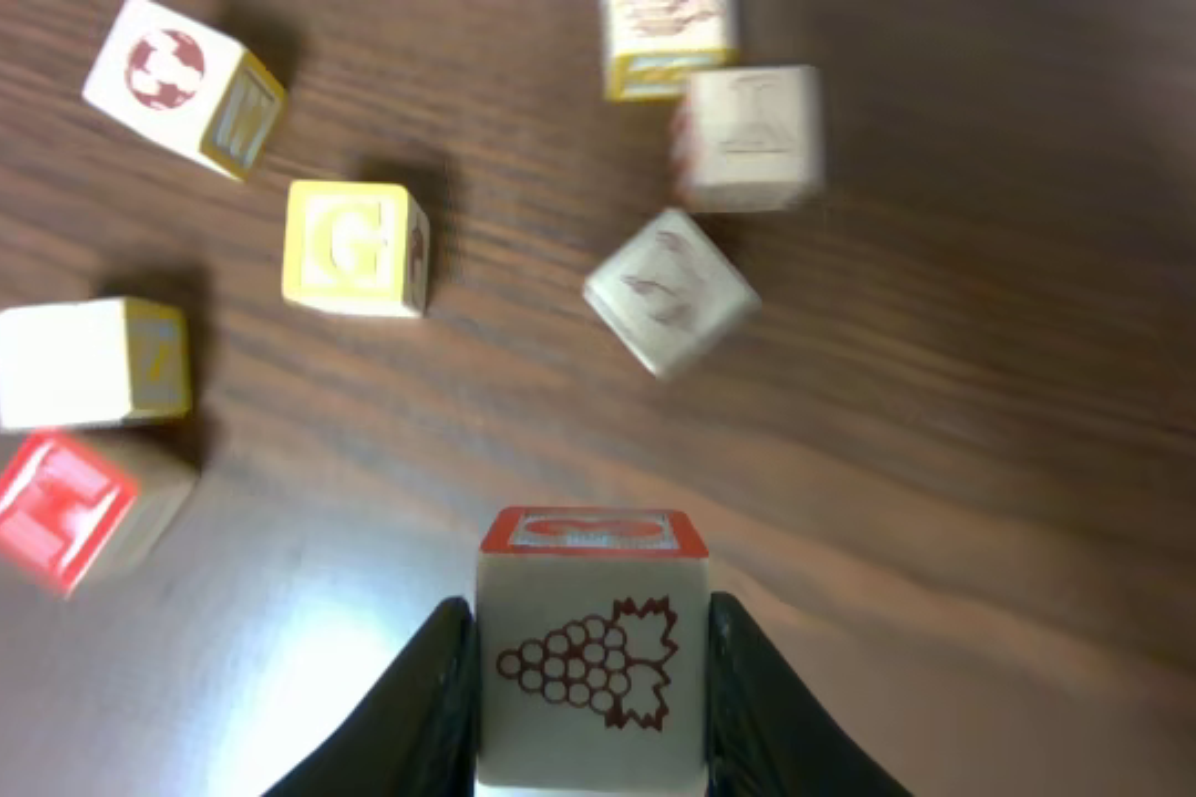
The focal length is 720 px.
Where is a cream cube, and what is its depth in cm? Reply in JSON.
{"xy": [89, 355], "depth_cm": 17.6}
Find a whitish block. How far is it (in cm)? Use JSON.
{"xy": [592, 574], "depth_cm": 8.7}
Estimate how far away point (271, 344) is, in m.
0.209
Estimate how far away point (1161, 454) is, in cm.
21.3
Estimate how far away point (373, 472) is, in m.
0.209
